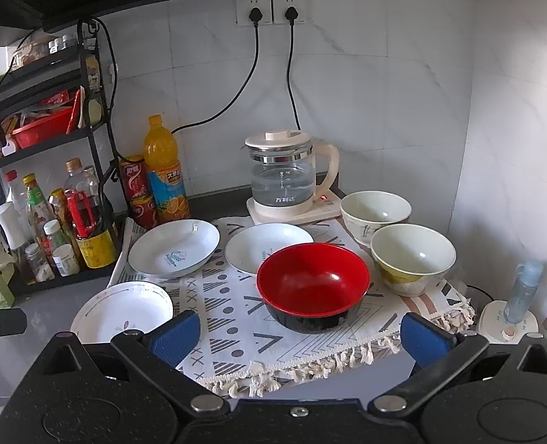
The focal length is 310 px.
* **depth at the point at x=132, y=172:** 67.5 cm
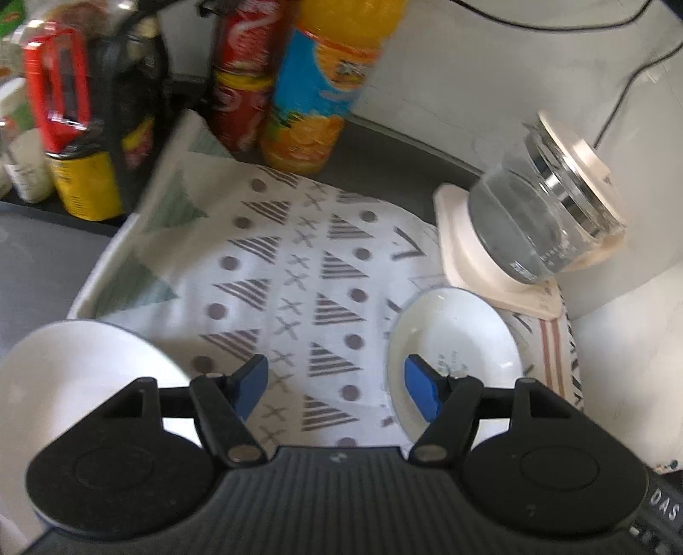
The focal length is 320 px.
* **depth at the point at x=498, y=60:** 25.2 cm
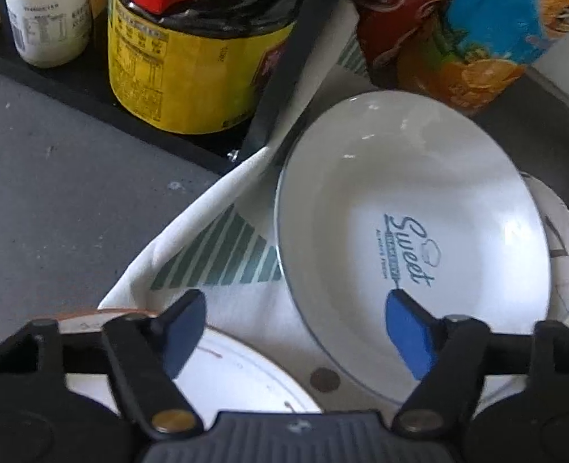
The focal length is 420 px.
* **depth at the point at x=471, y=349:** 8.3 cm
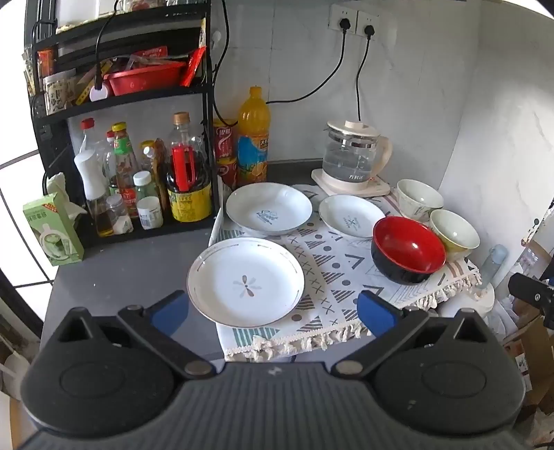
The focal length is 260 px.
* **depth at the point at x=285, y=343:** 37.6 cm
